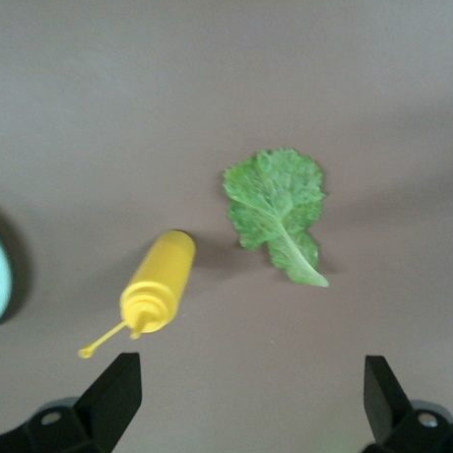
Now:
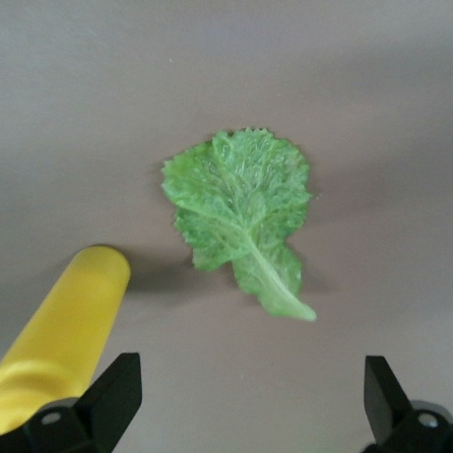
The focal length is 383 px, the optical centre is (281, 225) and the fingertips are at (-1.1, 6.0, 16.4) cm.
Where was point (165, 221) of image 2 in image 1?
[222, 212]
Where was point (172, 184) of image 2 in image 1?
[229, 184]
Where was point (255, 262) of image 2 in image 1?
[284, 242]
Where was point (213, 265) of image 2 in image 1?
[254, 244]
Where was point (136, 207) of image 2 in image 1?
[202, 202]
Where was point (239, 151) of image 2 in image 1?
[275, 163]
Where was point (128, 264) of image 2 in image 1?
[194, 245]
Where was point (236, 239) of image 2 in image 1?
[271, 225]
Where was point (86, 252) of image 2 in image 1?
[165, 235]
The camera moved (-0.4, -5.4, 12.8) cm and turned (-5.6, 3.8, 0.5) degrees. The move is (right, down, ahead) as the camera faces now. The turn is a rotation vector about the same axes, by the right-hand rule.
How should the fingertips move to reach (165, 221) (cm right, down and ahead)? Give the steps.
Same point in image 1: (222, 212)
Lens distortion: small
Corrected for the turn = (222, 212) rotated by (5.6, -3.8, -0.5) degrees = (195, 175)
Disparity in y = 175 - 221 = -46 px
Pixels from centre = 175 - 225 = -50 px
Depth = (focal length * move down - pixels from centre * move ahead) / disparity = (383 * (-5.4) - (-50) * 12.8) / (-46) = (-2068.2 - (-640)) / (-46) = -1428.2 / (-46) = 31.0 cm
Right of the camera = (x - centre x) * depth / focal length = (165 - 281) * 31.0 / 383 = -9.4 cm
Down from the camera = (y - centre y) * depth / focal length = (221 - 225) * 31.0 / 383 = -0.3 cm
From the fingertips = (right, down, depth) - fingertips = (-9.4, -0.3, 31.0) - (-1.1, 6.0, 16.4) = (-8.3, -6.3, 14.6) cm
Between the fingers? no
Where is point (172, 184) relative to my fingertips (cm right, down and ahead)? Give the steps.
Same point in image 1: (229, 184)
Lens distortion: small
Corrected for the turn = (229, 184) rotated by (5.6, -3.8, -0.5) degrees = (201, 145)
Disparity in y = 145 - 184 = -39 px
Pixels from centre = 145 - 225 = -80 px
Depth = (focal length * move down - pixels from centre * move ahead) / disparity = (383 * (-5.4) - (-80) * 12.8) / (-39) = (-2068.2 - (-1024)) / (-39) = -1044.2 / (-39) = 26.8 cm
Right of the camera = (x - centre x) * depth / focal length = (172 - 281) * 26.8 / 383 = -7.6 cm
Down from the camera = (y - centre y) * depth / focal length = (184 - 225) * 26.8 / 383 = -2.9 cm
From the fingertips = (right, down, depth) - fingertips = (-7.6, -2.9, 26.8) - (-1.1, 6.0, 16.4) = (-6.5, -8.9, 10.4) cm
Between the fingers? no
